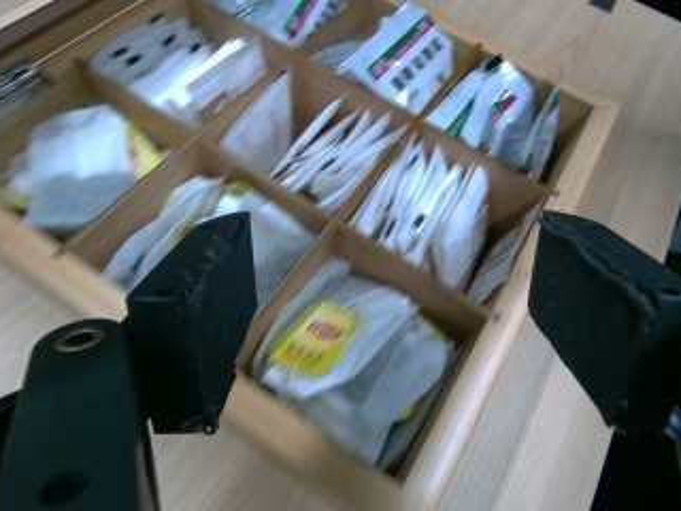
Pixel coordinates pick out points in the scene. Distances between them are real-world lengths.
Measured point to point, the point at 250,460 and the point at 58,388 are 0.155 m apart.
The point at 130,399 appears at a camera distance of 0.061 m.
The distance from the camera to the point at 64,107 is 0.209 m.
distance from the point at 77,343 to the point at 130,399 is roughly 0.020 m
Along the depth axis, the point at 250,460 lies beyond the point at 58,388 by 0.138 m.
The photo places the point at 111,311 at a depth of 0.154 m.
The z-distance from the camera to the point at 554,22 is 0.387 m.
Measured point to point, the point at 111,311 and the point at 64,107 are 0.111 m apart.
